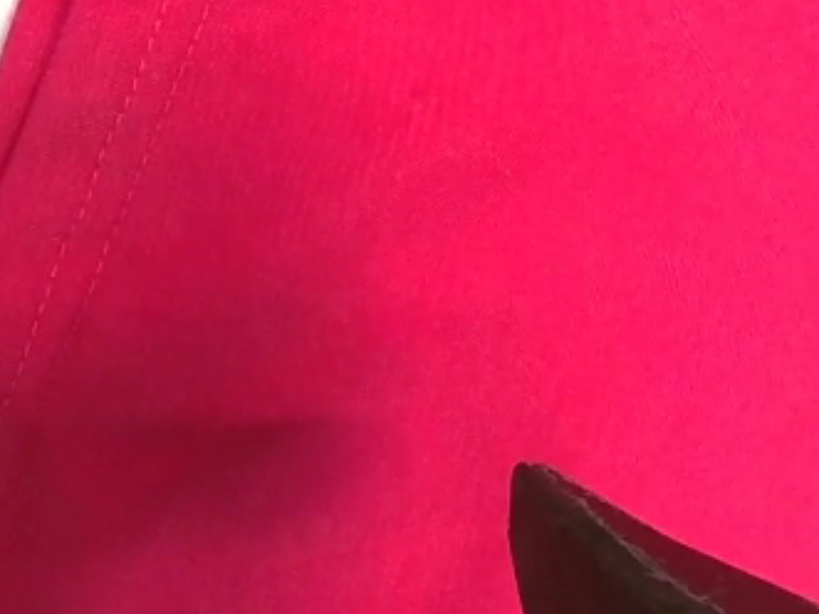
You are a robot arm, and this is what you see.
- the cloth at (496, 95) less than 0.2 m from the end effector fingertips
1) No
2) Yes
- 2
